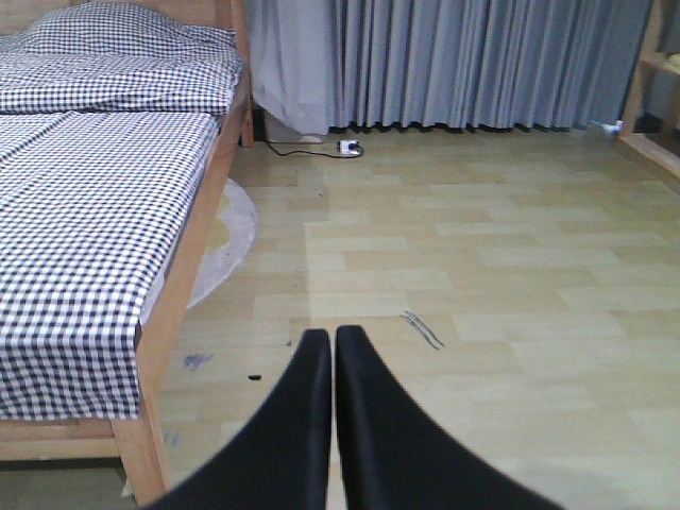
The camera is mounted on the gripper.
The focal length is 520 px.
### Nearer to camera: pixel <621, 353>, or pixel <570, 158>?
pixel <621, 353>

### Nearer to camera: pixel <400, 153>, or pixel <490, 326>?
pixel <490, 326>

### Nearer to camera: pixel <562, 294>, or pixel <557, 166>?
pixel <562, 294>

